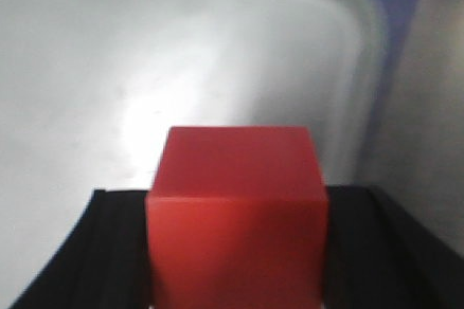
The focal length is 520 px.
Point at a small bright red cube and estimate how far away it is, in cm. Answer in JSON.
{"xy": [236, 202], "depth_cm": 10.0}
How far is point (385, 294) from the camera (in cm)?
8.2
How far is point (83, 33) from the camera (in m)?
0.264
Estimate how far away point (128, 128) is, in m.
0.259
